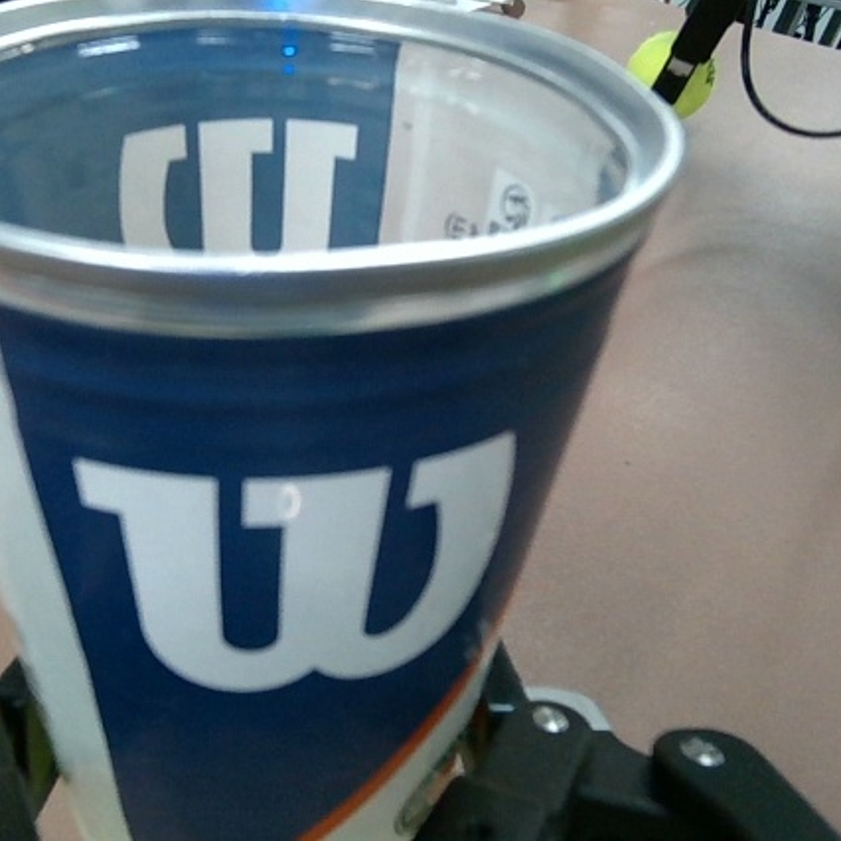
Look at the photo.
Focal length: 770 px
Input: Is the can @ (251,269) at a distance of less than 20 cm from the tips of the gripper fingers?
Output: Yep
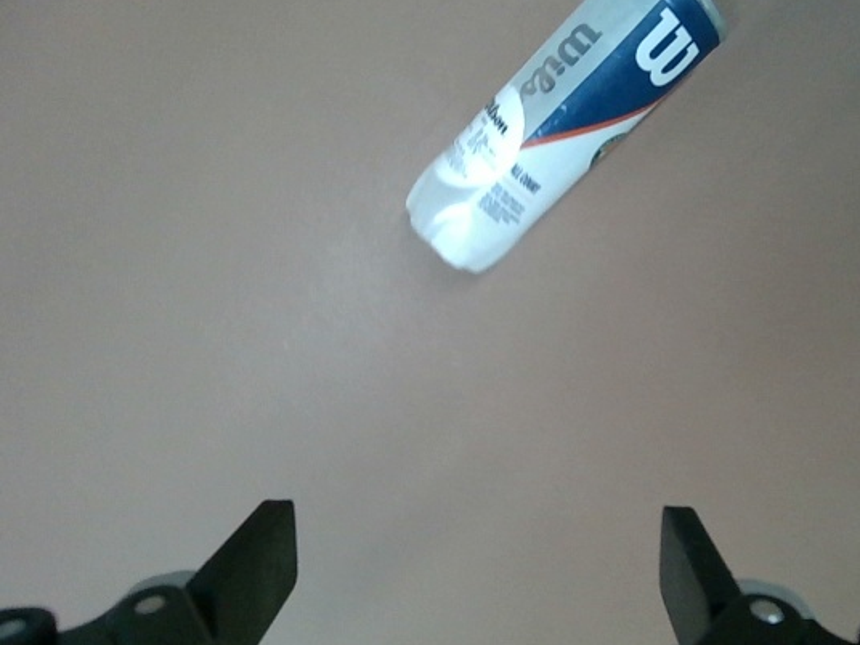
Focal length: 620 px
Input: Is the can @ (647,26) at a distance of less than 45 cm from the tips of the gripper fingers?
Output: Yep
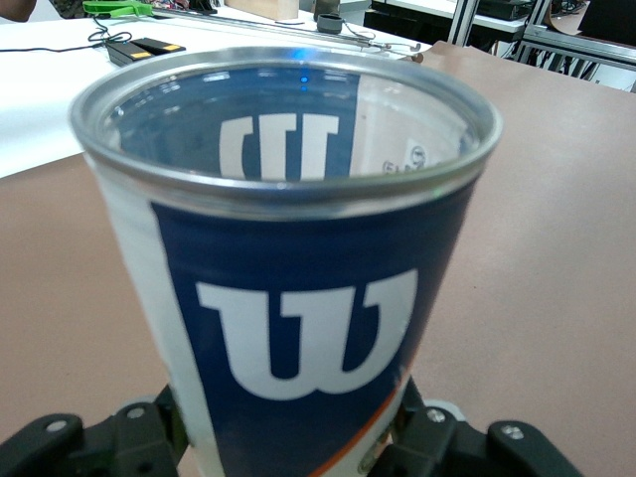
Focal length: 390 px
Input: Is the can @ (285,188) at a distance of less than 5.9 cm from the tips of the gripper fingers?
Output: Nope
